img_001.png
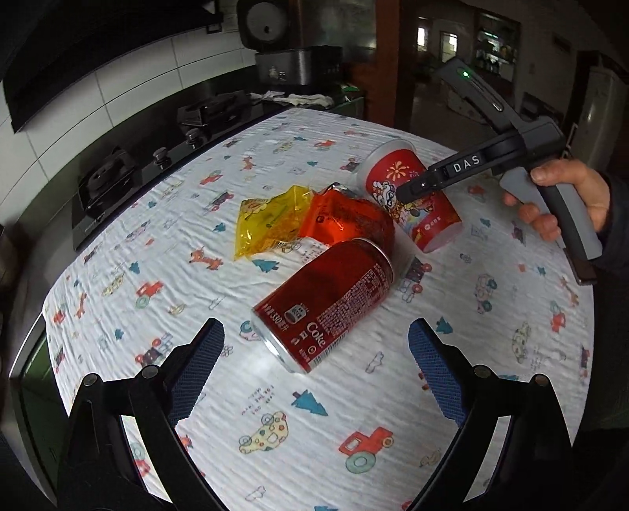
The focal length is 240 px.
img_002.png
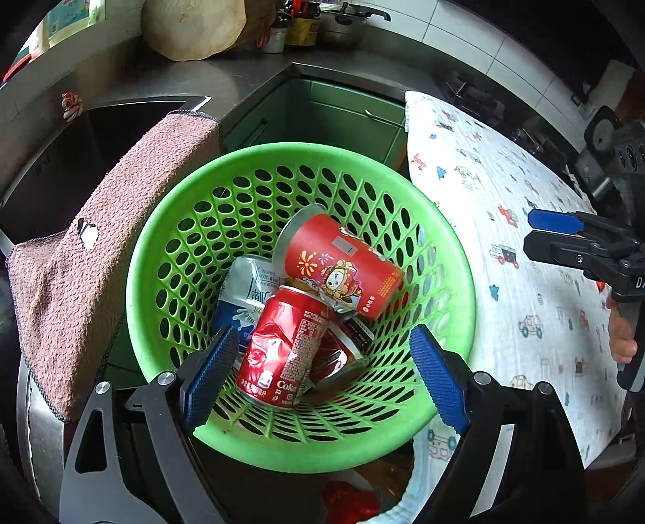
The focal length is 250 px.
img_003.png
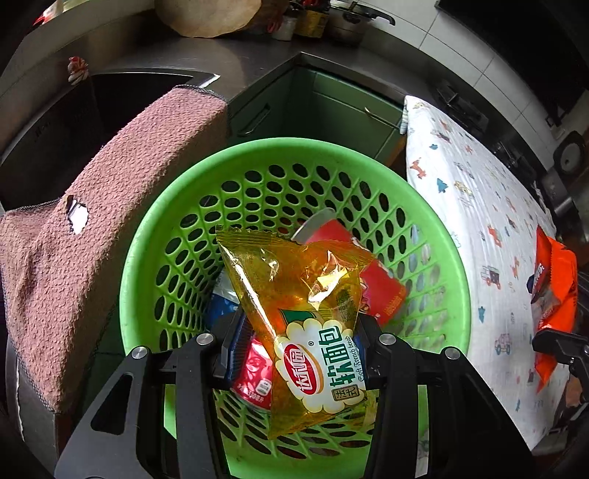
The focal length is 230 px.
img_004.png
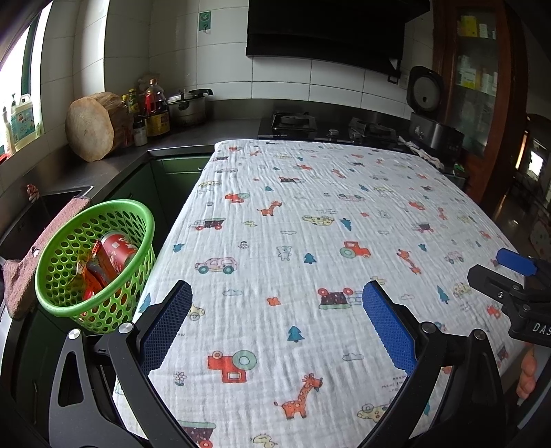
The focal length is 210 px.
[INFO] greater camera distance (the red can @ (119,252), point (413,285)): The red can @ (119,252).
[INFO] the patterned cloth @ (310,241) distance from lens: 30.3 cm.
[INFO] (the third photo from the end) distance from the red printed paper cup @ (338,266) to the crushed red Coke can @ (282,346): 8.8 cm.
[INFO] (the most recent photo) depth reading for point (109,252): 29.9 cm.
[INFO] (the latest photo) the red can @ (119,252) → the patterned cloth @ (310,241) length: 32.5 cm.
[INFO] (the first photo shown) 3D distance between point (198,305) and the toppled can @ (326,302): 15.3 cm.
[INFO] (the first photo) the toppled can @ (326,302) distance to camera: 16.2 cm.
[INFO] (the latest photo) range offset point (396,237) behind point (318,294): 8.2 cm.
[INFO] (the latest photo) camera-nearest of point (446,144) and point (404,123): Point (446,144).
